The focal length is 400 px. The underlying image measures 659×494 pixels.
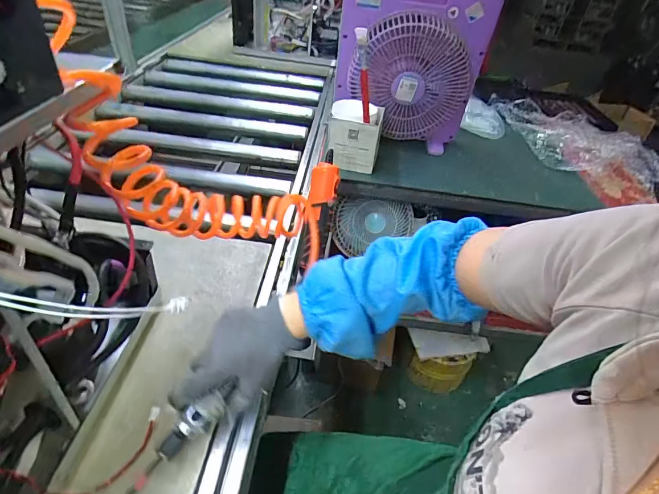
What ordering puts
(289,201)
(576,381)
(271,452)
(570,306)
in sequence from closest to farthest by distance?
1. (576,381)
2. (570,306)
3. (289,201)
4. (271,452)

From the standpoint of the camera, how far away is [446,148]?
3.289 ft

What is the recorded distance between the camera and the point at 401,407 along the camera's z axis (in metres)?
1.294

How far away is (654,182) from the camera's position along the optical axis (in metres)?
1.005

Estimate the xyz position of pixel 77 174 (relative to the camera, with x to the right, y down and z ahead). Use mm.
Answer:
(-243, -70, 387)

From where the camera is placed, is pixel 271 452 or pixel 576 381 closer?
pixel 576 381

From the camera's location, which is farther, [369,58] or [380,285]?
[369,58]

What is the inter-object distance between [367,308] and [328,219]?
0.622m

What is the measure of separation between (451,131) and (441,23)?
0.252 metres

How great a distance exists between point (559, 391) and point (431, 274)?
6.52 inches

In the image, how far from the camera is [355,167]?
0.864m

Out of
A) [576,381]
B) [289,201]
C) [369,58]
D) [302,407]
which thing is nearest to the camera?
[576,381]

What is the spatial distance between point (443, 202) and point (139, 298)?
25.11 inches

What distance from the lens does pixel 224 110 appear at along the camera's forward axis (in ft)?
4.100

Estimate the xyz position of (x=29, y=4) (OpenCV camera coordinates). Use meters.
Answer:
(-0.209, -0.170, 0.280)

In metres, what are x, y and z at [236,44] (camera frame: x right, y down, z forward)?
(-0.338, -0.735, 1.448)

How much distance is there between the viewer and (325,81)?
1416 millimetres

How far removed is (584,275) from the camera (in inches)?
9.82

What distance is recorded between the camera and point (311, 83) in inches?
55.48

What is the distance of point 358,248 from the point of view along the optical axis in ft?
3.449

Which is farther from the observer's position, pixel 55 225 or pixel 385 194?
pixel 385 194

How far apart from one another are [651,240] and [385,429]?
1.184 metres

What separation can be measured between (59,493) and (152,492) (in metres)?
0.082
